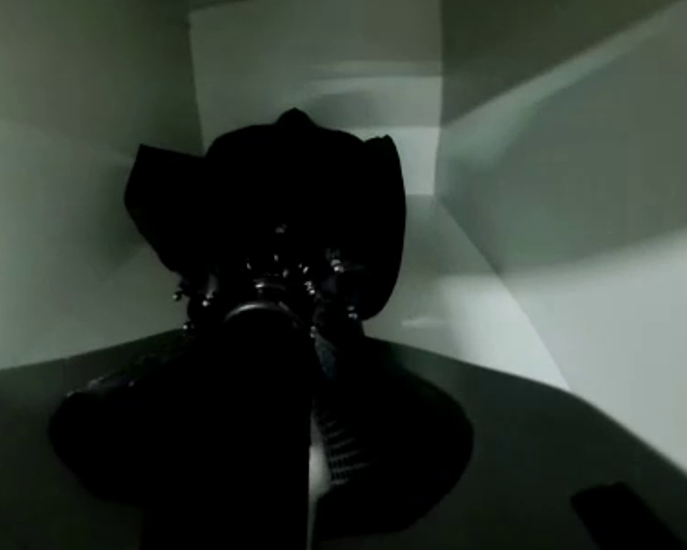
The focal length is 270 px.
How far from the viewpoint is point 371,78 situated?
250 mm

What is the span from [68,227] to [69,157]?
52 millimetres

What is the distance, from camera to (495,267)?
0.207 meters

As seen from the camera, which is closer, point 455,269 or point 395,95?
point 455,269

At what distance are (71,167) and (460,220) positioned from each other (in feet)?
1.078

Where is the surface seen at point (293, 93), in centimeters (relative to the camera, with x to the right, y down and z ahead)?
(-4.7, -19.9, 25.6)

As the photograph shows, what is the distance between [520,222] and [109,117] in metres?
0.315

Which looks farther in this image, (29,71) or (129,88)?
(129,88)

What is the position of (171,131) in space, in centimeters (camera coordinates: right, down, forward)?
(-17.5, -14.5, 21.9)

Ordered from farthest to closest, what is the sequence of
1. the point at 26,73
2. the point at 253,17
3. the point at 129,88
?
the point at 253,17, the point at 129,88, the point at 26,73

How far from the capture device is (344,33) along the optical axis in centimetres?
21.9

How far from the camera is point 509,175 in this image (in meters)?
0.179

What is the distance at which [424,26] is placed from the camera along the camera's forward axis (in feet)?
0.711

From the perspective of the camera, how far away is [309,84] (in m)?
0.251

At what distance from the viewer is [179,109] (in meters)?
0.223

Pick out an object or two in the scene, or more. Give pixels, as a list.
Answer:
- folded black umbrella [275, 204]

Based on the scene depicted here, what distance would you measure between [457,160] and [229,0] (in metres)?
0.302

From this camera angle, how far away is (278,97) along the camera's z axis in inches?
10.14
